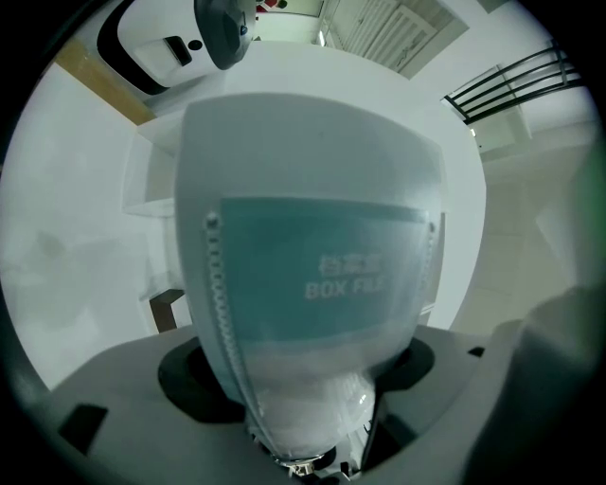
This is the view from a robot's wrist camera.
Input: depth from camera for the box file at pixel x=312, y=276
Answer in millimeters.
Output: 47
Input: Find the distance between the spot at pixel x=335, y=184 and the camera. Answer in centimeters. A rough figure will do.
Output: 4
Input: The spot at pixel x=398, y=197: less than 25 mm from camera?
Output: no
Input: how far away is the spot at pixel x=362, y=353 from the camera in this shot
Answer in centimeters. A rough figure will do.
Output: 6
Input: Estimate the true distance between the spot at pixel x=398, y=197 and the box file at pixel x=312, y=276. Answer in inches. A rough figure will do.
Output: 2
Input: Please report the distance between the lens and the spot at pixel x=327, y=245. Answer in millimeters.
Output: 46
